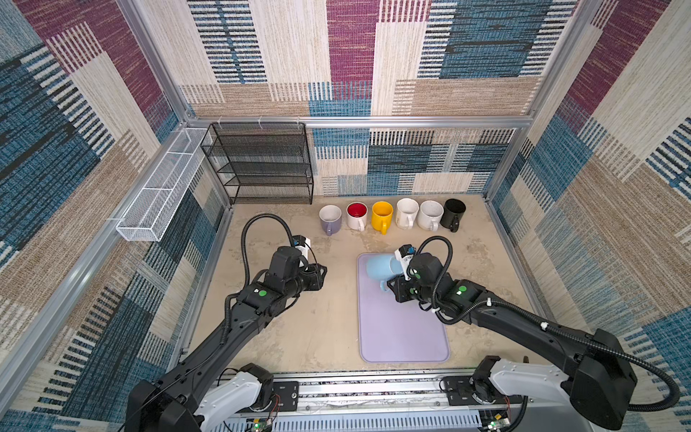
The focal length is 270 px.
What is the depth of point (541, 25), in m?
0.766
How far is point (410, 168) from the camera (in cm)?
116.6
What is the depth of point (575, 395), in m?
0.436
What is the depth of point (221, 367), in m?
0.469
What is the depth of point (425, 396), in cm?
75.8
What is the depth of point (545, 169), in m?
0.918
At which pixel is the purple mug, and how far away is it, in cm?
(330, 215), 109.7 cm
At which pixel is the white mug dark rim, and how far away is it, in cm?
(357, 211), 110.3 cm
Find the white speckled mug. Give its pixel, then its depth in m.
(431, 211), 1.111 m
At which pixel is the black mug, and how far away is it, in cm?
(454, 208), 107.0 cm
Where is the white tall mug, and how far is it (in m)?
(407, 207), 1.078 m
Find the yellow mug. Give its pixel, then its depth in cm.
(382, 210), 109.2 cm
